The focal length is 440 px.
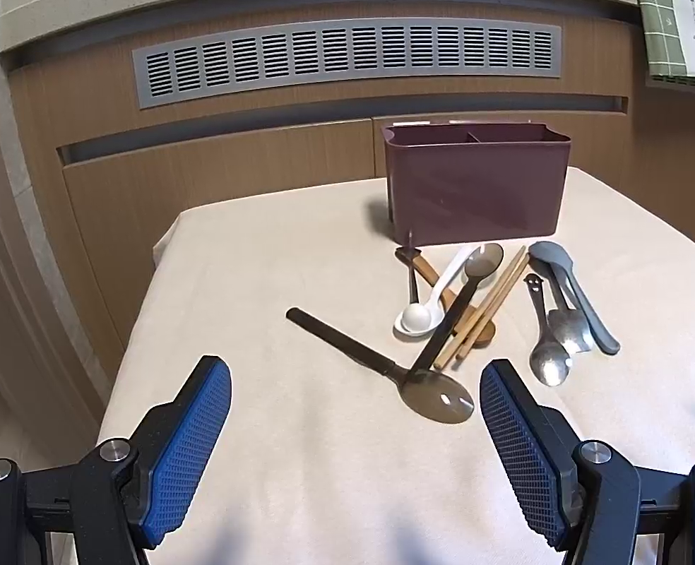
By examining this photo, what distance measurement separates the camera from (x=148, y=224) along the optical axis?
56.6 cm

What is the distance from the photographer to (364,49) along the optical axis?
48.9 centimetres

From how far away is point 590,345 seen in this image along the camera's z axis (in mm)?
283

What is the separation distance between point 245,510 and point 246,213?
38.4 centimetres

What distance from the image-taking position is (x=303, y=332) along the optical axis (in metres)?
0.327

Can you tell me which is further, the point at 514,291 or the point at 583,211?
the point at 583,211

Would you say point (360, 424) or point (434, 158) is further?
point (434, 158)

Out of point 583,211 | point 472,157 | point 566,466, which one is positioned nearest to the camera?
point 566,466

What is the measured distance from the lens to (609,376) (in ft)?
0.838

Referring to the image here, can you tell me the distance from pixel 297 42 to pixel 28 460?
0.936 m

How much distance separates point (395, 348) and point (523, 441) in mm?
221

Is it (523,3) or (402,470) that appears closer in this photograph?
(402,470)

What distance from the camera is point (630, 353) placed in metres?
0.269

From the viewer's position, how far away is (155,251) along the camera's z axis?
1.895ft

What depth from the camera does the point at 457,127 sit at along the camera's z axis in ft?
1.417

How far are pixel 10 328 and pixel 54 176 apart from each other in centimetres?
22.5

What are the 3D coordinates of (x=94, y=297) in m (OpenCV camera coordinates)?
(-0.402, 0.031, 0.611)

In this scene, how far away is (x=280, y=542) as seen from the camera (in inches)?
7.33

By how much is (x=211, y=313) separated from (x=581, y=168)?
59.7 centimetres

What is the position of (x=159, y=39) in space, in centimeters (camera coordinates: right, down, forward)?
(-23.6, -29.6, 44.2)

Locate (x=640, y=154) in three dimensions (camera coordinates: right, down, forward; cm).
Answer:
(51.8, -21.6, 61.7)

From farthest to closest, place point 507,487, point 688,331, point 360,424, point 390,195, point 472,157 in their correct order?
point 390,195 > point 472,157 > point 688,331 > point 360,424 > point 507,487

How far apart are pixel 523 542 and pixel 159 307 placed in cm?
33.5
